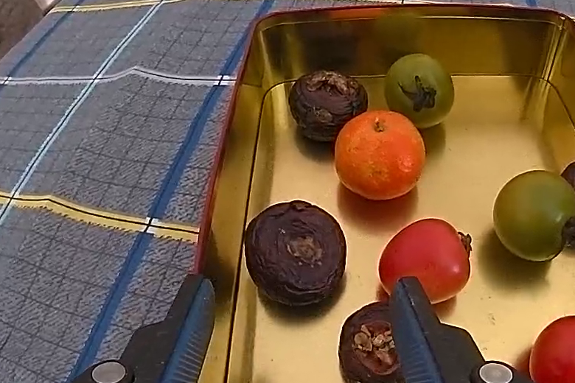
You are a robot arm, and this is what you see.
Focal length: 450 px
object width the tangerine located at 377,146 (mm):
39
the brown fruit located at 295,246 real width (mm):
38
the tangerine located at 377,146 camera depth (mm):
186
